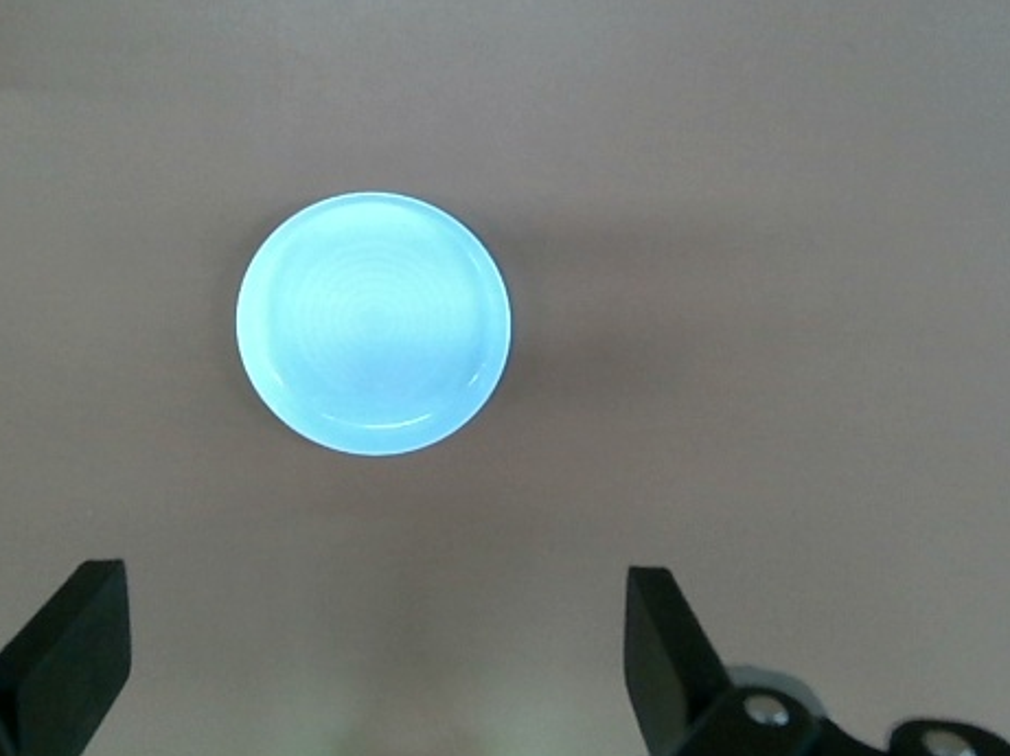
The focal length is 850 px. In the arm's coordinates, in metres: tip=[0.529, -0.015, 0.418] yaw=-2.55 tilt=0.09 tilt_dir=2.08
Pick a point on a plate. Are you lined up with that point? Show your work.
Plate: pixel (371, 325)
Where the gripper would land: (424, 238)
Error right in the picture ~ -0.037 m
Error up in the picture ~ -0.061 m
Picture right, in the arm's axes = (cos(yaw), sin(yaw)) = (cos(-2.55), sin(-2.55)) = (-0.830, -0.558)
Picture up, in the arm's axes = (-sin(yaw), cos(yaw)) = (0.558, -0.830)
Move = error right * picture right + error up * picture up = -0.037 * (-0.830, -0.558) + (-0.061) * (0.558, -0.830) = (-0.003, 0.071) m
New position = tip + move = (0.529, -0.015) + (-0.003, 0.071) = (0.526, 0.056) m
Length of the move = sqrt((-0.003)**2 + 0.071**2) = 0.071 m
Lined up (within 0.02 m)? 0.071 >= 0.02, so no
